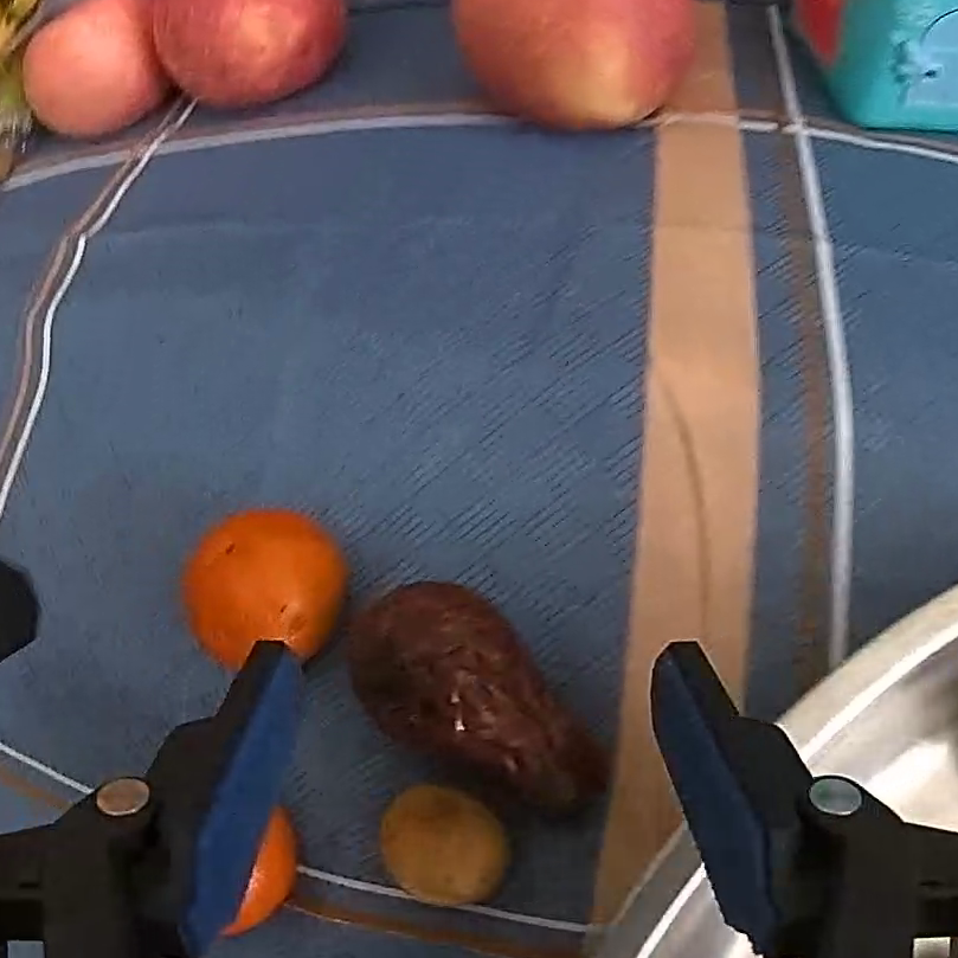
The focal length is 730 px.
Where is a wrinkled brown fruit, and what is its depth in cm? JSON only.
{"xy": [444, 673], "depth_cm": 12.4}
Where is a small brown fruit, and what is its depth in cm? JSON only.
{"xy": [444, 844], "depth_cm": 12.2}
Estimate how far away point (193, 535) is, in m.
0.175
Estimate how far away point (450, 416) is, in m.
0.170
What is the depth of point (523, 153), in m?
0.205
